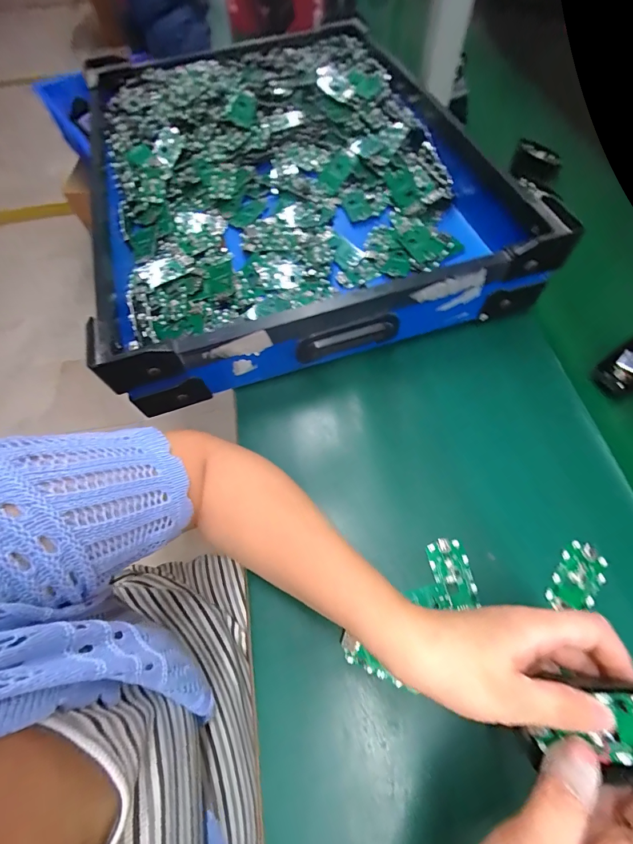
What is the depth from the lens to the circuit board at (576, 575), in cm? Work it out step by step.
Edges: (588, 543), (559, 610)
Real span parallel to the image plane ≈ 5.9 cm
Apparent span = √((588 − 559)² + (610 − 543)²) = 73 px
Focal length ≈ 370 px
Distance = focal length × real span ÷ apparent span = 370 × 5.9 ÷ 73 = 29.9 cm
